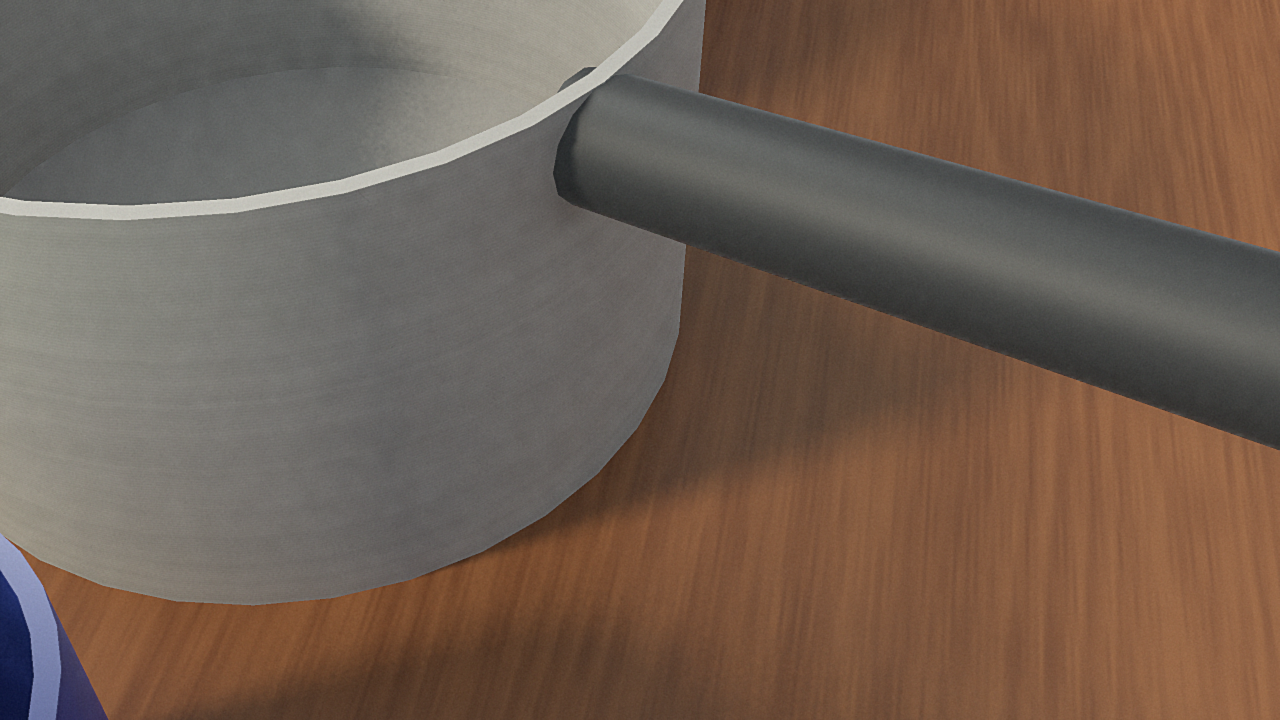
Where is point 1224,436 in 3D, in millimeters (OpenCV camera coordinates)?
(119, 16, 299)

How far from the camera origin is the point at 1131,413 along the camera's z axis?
30.3 centimetres

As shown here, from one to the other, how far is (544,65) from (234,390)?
15.6 centimetres

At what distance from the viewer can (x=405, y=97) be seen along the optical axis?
368mm

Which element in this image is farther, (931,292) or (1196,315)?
(931,292)

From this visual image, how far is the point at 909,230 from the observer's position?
0.614ft

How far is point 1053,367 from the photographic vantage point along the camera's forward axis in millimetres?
183

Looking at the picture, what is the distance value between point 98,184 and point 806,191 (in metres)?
0.210

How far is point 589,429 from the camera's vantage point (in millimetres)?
277

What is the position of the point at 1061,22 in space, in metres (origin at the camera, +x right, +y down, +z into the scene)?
(0.115, -0.092, 0.401)

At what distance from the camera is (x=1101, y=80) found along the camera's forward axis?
38.3 centimetres

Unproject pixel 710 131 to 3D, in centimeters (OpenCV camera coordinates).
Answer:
(1.0, -3.2, 20.7)

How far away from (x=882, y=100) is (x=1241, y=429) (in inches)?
8.66

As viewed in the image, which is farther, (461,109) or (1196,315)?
(461,109)

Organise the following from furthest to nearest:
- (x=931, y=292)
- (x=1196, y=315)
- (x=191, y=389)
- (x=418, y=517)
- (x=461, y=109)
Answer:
(x=461, y=109)
(x=418, y=517)
(x=191, y=389)
(x=931, y=292)
(x=1196, y=315)

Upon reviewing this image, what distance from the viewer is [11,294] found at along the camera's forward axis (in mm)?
211

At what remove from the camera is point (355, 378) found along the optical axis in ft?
0.751

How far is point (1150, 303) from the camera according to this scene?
17.0 cm

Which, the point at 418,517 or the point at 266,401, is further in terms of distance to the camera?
the point at 418,517

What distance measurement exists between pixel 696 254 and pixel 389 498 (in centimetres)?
11.0

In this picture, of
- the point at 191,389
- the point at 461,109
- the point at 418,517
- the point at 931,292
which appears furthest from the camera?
the point at 461,109

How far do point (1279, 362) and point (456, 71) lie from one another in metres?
0.252

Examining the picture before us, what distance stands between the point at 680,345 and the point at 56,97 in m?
0.160
